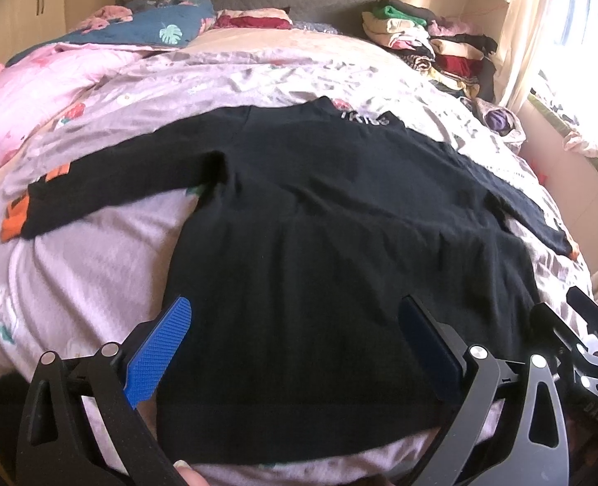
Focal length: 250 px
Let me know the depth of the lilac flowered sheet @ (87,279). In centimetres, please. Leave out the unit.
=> 15.8
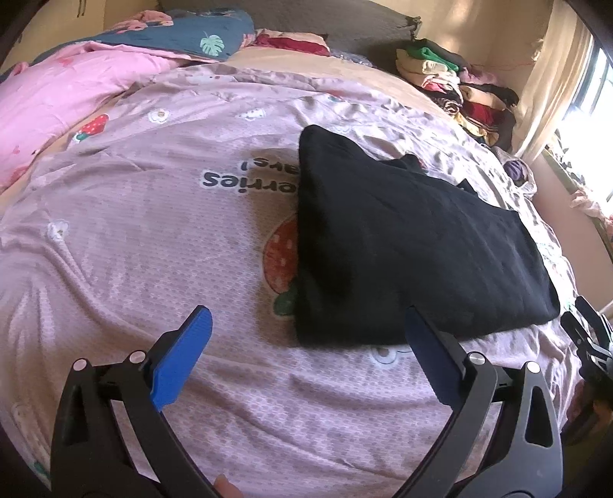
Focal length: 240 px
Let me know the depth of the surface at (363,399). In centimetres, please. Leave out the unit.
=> 11.8
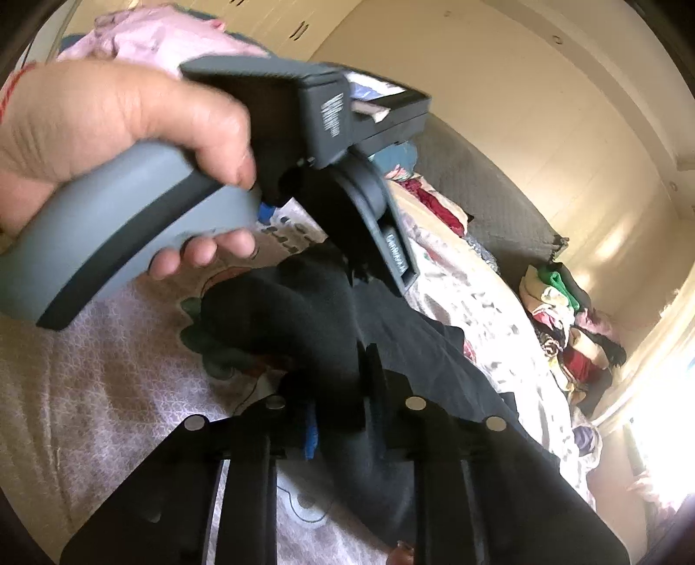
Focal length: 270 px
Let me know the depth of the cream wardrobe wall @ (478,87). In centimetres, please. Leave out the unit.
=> 154.7
